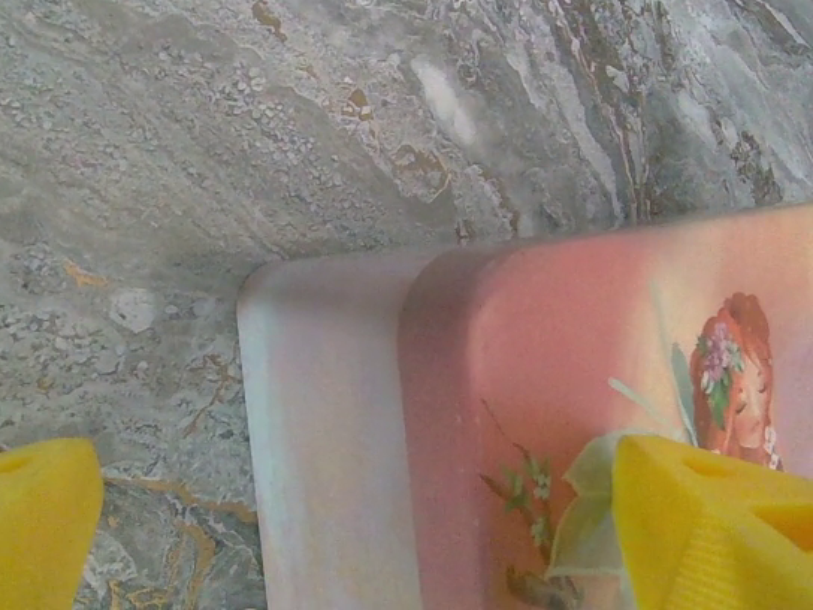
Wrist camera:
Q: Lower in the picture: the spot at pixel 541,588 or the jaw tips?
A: the spot at pixel 541,588
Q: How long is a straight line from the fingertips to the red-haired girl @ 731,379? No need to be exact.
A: around 8 centimeters
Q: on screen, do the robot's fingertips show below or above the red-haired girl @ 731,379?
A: below
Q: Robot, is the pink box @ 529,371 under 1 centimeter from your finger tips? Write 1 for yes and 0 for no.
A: 0
